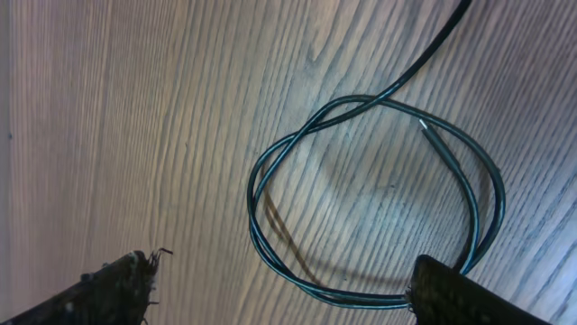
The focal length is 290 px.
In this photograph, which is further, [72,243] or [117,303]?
[72,243]

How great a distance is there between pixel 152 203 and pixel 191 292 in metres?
0.095

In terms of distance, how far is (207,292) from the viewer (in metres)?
0.277

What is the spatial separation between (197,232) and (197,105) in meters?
0.116

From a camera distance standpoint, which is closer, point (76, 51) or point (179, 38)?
point (179, 38)

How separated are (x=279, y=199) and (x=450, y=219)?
12.0cm

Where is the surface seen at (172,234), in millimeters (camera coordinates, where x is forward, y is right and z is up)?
(285, -110, -71)

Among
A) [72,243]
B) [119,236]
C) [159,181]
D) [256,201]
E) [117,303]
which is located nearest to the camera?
[117,303]

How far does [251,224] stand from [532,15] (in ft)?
0.730

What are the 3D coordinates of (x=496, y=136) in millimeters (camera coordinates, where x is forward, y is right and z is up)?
(168, 122, 14)

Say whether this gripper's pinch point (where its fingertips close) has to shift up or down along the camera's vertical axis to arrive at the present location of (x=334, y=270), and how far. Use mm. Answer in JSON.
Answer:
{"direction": "down", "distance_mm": 48}

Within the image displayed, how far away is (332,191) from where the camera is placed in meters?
0.213

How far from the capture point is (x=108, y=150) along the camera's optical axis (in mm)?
304

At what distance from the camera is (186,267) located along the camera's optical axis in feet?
0.932

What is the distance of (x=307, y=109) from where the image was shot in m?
0.211

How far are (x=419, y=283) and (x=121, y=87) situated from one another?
0.299 meters

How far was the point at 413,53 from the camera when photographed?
0.179 meters

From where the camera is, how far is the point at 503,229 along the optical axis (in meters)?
0.174

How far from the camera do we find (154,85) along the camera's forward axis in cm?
26.5

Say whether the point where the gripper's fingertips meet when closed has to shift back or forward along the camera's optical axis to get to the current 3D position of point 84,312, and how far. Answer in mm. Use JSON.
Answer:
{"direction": "back", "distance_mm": 32}

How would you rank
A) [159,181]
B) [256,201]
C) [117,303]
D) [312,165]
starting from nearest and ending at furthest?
[117,303] < [312,165] < [256,201] < [159,181]

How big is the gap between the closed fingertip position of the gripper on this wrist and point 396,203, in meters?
0.126

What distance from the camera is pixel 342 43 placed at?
19.5 centimetres

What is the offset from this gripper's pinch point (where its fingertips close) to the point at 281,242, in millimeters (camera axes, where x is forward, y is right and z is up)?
(141, -3, -31)

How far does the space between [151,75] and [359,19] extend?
186 millimetres

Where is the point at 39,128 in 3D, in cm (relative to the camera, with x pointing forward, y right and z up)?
(34.9, -29.7, 3.9)
